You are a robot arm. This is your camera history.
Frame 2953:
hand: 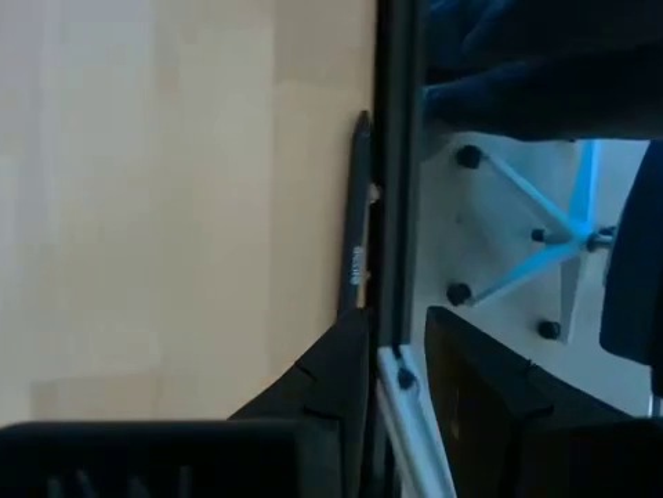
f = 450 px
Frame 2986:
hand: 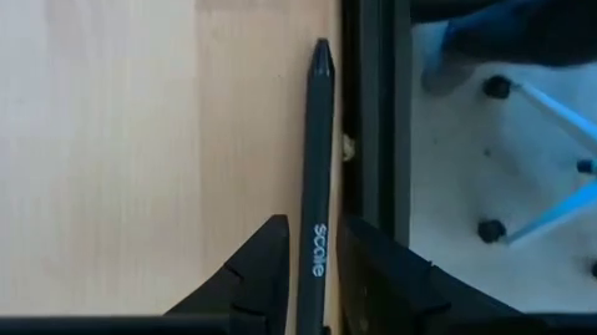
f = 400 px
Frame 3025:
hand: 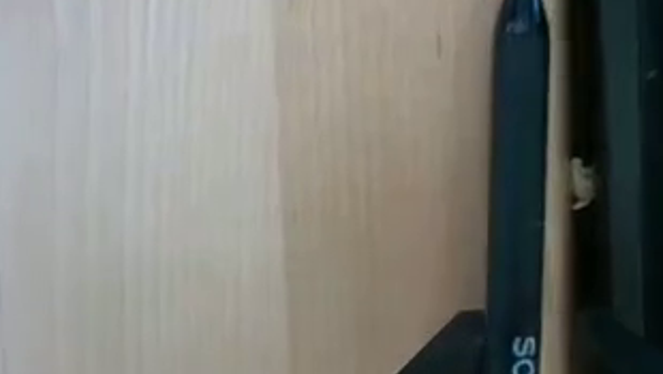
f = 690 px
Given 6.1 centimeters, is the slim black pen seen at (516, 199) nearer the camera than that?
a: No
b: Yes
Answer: a: No
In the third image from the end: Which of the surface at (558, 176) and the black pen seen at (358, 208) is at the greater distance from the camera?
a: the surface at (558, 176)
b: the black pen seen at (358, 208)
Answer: a: the surface at (558, 176)
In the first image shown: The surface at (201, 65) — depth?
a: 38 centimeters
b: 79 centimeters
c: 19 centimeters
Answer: c: 19 centimeters
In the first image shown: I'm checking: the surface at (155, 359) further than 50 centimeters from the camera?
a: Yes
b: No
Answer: b: No
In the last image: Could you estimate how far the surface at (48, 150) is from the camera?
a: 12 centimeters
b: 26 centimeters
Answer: a: 12 centimeters
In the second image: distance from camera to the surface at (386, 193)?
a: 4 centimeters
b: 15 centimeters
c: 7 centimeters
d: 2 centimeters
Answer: b: 15 centimeters
